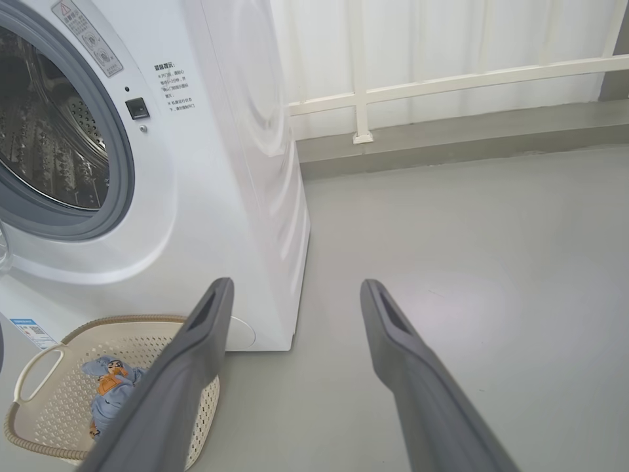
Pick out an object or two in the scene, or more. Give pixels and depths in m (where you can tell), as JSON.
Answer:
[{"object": "clothes", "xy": [112, 387], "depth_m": 0.470}, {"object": "basket", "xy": [40, 367]}]

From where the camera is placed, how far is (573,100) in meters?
1.272

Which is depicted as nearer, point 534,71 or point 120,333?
point 120,333

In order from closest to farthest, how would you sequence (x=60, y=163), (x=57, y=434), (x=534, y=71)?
(x=57, y=434), (x=60, y=163), (x=534, y=71)

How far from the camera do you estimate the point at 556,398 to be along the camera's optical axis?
1.559 ft

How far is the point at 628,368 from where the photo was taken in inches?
19.51

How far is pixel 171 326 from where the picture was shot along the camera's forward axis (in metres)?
0.537

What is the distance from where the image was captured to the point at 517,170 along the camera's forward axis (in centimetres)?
105.5

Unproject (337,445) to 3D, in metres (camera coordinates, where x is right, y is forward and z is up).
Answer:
(0.033, 0.456, -0.311)

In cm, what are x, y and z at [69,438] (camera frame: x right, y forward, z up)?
(-41.7, 47.8, -34.4)

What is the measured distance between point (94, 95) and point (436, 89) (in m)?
1.112

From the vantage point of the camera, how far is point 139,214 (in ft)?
1.467

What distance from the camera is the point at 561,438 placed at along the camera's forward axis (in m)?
0.430

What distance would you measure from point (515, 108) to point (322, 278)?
1084mm

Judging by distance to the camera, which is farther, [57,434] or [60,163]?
[60,163]

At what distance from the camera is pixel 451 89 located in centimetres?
117.4

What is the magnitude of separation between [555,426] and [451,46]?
1136 millimetres

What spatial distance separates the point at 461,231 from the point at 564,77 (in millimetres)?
857
